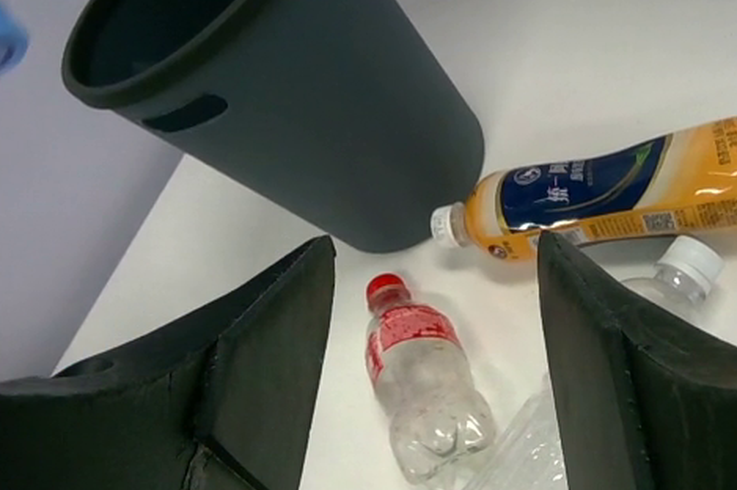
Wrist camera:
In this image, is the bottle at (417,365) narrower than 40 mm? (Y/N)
N
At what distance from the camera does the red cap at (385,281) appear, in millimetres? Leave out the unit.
454
